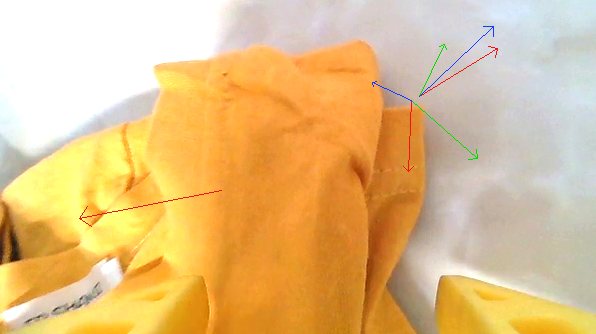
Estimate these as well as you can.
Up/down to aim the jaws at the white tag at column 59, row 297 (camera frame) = down
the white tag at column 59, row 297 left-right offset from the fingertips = left by 8.2 cm
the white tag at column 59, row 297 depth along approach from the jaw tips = 2.1 cm
